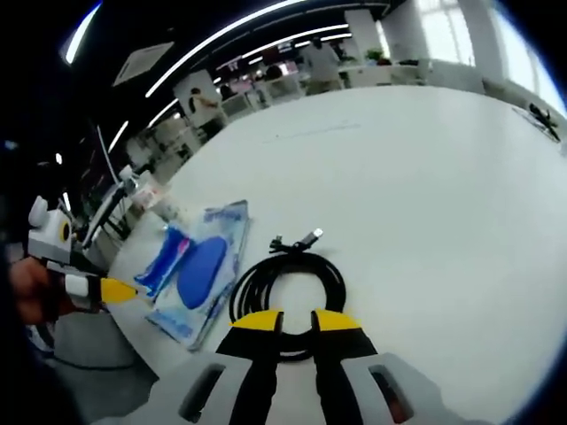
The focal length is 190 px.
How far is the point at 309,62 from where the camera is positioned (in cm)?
190.1

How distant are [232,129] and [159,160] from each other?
4.535 metres

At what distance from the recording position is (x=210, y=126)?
2768mm

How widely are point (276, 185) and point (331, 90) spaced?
277.9 centimetres

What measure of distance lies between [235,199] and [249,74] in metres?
3.401

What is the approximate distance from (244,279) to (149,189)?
12.73 inches

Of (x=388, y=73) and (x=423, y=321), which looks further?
(x=388, y=73)

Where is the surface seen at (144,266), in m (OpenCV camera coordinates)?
(-0.321, 0.101, 0.306)

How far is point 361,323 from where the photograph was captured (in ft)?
0.443

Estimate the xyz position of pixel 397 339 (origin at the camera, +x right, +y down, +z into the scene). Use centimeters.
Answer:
(8.6, 9.8, 11.3)

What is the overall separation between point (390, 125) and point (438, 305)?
39.7cm

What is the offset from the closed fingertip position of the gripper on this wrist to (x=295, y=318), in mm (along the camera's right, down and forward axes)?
(-8, 36, 31)

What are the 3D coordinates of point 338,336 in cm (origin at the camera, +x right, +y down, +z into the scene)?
(2.2, 5.5, 7.6)

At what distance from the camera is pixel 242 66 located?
93.77 inches

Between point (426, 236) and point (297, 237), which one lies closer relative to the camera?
point (426, 236)

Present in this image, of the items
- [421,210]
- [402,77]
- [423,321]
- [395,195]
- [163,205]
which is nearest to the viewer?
[423,321]

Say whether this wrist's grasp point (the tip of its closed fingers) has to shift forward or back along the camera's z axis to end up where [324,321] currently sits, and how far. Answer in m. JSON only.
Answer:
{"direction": "back", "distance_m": 0.038}

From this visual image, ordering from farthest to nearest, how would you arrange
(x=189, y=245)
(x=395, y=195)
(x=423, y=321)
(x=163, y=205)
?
(x=163, y=205)
(x=189, y=245)
(x=395, y=195)
(x=423, y=321)

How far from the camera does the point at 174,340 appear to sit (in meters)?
0.171

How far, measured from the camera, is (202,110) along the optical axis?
8.218 feet

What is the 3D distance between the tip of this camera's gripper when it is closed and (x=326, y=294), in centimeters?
4.2

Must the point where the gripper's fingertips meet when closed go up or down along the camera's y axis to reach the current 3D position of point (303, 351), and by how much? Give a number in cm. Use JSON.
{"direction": "down", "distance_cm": 5.7}

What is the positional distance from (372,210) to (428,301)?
127mm

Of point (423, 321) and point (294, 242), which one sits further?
point (294, 242)

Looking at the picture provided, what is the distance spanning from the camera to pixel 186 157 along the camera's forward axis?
3623mm

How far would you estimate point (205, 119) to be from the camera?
2628 millimetres

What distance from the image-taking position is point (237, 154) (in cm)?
51.4
